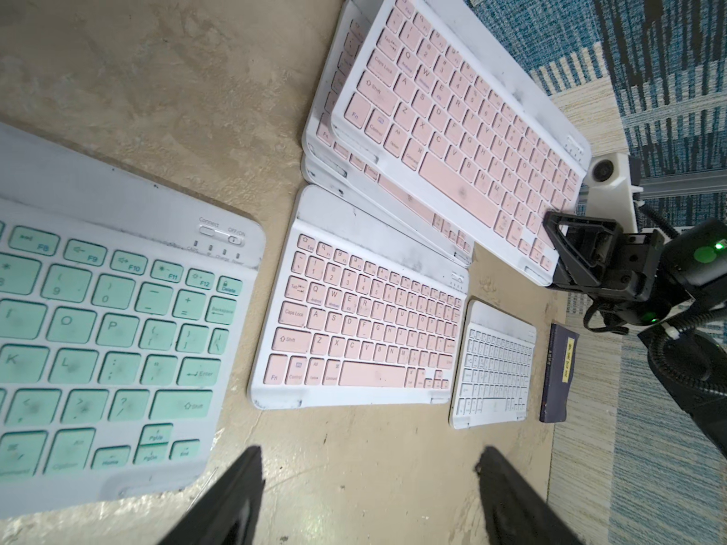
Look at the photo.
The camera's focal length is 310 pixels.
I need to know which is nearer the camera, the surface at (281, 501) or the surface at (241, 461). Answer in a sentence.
For the surface at (281, 501) versus the surface at (241, 461), closer to the camera is the surface at (241, 461).

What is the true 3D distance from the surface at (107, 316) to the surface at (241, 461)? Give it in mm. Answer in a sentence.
The surface at (107, 316) and the surface at (241, 461) are 114 mm apart.

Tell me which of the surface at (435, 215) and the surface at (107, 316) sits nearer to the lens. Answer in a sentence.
Between the surface at (435, 215) and the surface at (107, 316), the lens is nearest to the surface at (107, 316).

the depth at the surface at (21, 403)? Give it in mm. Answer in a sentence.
Measured from the camera, the surface at (21, 403) is 138 mm away.

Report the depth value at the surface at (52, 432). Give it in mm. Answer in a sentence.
As far as I can tell, the surface at (52, 432) is 146 mm from the camera.

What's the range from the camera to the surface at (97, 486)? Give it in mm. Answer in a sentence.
The distance from the camera to the surface at (97, 486) is 157 mm.

